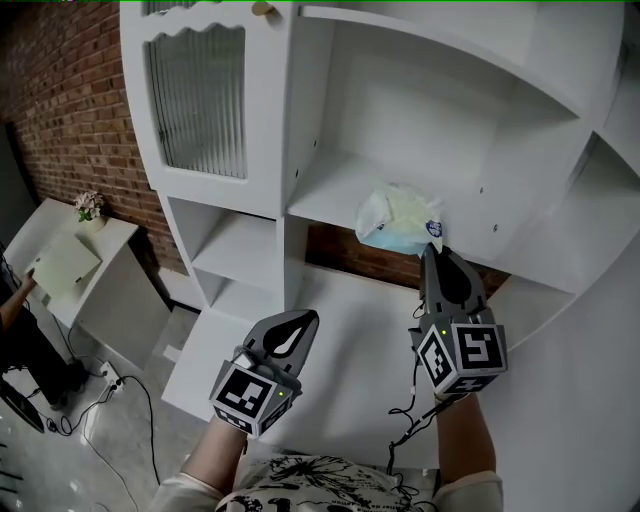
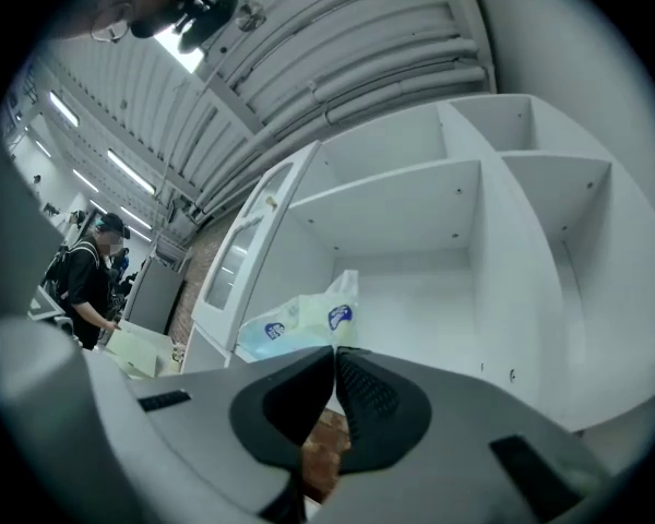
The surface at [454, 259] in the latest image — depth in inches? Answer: 13.0
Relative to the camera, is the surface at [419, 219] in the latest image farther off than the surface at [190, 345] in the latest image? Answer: No
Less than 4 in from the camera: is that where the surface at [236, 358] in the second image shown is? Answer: No
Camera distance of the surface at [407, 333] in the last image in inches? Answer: 12.7
